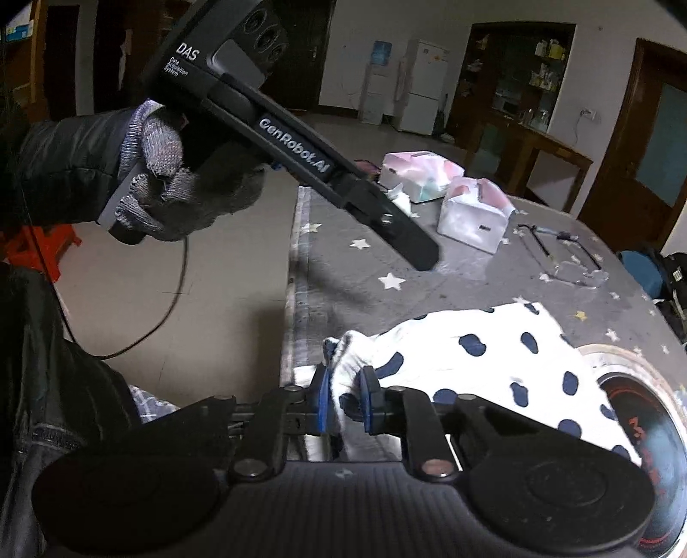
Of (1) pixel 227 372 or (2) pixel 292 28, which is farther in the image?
(2) pixel 292 28

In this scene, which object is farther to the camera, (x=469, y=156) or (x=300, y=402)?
(x=469, y=156)

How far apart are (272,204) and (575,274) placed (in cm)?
180.9

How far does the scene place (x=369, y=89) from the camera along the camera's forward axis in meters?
4.056

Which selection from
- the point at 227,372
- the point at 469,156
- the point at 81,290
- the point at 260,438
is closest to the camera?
the point at 260,438

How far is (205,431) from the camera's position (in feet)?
0.226

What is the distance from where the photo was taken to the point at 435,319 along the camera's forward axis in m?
0.216

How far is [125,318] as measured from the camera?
1091 millimetres

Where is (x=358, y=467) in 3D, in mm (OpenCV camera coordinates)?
(3, 32, 56)

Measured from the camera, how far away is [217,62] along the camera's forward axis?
125mm

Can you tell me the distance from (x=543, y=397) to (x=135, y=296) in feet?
4.726

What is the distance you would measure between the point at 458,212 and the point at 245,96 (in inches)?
13.10

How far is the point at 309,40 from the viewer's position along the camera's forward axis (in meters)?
3.558

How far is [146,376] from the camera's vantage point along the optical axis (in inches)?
36.61

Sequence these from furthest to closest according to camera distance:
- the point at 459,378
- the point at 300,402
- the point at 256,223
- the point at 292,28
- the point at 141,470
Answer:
1. the point at 292,28
2. the point at 256,223
3. the point at 459,378
4. the point at 300,402
5. the point at 141,470

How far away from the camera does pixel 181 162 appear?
156 mm

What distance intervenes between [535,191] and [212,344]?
10.377ft

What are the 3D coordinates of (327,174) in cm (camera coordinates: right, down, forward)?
(-0.6, -5.3, 13.0)

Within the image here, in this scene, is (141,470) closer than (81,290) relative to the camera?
Yes

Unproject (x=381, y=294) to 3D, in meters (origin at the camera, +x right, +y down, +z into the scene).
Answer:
(0.037, -0.005, 0.304)

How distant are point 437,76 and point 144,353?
187.34 inches

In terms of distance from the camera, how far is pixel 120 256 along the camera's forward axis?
1.364m

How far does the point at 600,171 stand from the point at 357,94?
142.96 inches
